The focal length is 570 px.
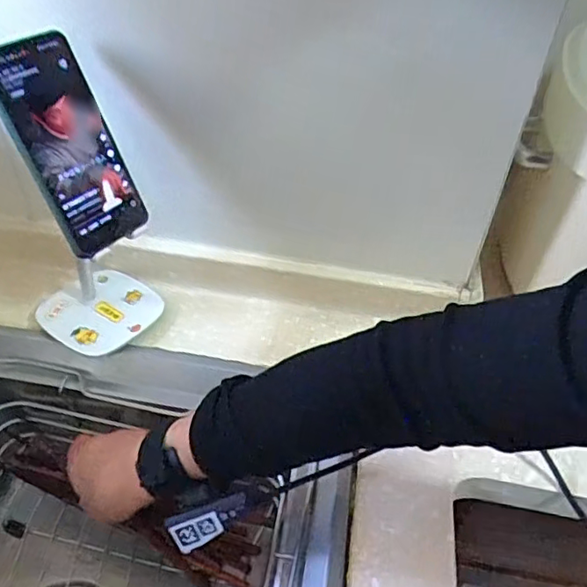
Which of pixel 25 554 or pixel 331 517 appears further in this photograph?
pixel 25 554

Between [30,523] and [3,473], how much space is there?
0.06m

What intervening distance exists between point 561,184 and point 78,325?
45.2 centimetres

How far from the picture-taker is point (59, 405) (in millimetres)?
540

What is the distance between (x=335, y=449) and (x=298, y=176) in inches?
18.66

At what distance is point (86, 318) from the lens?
54.8 centimetres

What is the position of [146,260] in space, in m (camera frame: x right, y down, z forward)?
(-0.154, -0.034, 0.588)

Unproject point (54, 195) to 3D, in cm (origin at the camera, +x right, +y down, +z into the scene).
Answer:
(-18.4, -7.5, 42.8)

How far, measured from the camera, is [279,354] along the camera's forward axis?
553 millimetres

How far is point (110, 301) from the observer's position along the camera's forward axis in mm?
573

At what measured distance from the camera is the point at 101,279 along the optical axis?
1.971ft

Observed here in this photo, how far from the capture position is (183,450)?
0.39 meters

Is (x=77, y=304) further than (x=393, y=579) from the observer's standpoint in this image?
Yes

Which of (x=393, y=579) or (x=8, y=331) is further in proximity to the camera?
(x=8, y=331)

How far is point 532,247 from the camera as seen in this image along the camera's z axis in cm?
55.8

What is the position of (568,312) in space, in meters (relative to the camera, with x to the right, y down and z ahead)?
(0.128, 0.009, 0.276)

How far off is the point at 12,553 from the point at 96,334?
0.748ft

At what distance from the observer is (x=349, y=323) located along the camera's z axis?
58.0 cm

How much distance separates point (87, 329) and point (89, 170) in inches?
6.38

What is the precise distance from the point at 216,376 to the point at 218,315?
8.0 cm

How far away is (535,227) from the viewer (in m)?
0.55
